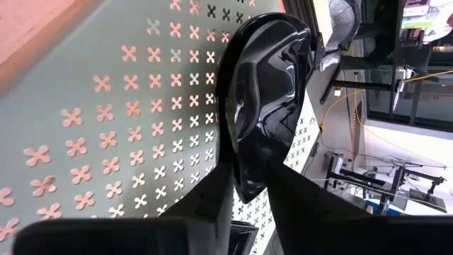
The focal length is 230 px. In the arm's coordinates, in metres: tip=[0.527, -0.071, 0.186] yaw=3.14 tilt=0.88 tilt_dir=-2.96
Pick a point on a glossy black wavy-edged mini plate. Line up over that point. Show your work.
Glossy black wavy-edged mini plate: pixel (265, 99)
Spot straight below the gripper: (247, 165)
Gap right in the image ≈ 0.016 m
Gap up in the image ≈ 0.031 m
Image right, in the arm's axes = (cos(yaw), sin(yaw)) = (cos(3.14), sin(3.14)) = (-1.000, 0.002)
Image up, in the arm's axes = (-sin(yaw), cos(yaw)) = (-0.002, -1.000)
Move = gap right × image right + gap up × image up = 0.016 × (-1.000, 0.002) + 0.031 × (-0.002, -1.000) = (-0.016, -0.031) m
Target = tip + move = (0.527, -0.071) + (-0.016, -0.031) = (0.511, -0.102) m
Length of the move = √((-0.016)² + (-0.031)²) = 0.035 m
Lined up already (within 0.02 m)? 0.035 ≥ 0.02, so no
